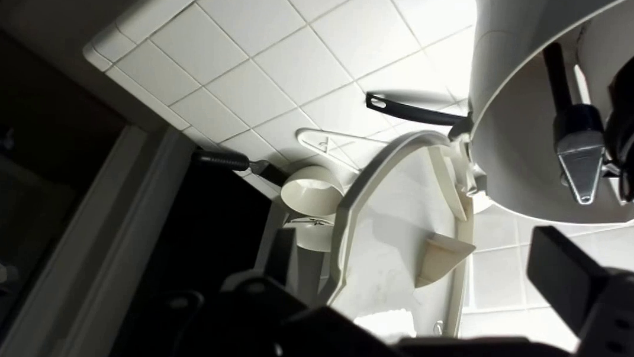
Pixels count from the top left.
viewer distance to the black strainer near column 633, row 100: 244 mm.
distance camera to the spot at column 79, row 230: 1922 mm.
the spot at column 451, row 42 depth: 572 mm.
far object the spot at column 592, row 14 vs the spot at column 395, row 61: The spot at column 395, row 61.
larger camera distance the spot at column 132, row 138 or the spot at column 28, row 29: The spot at column 132, row 138.
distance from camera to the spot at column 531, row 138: 376 mm.
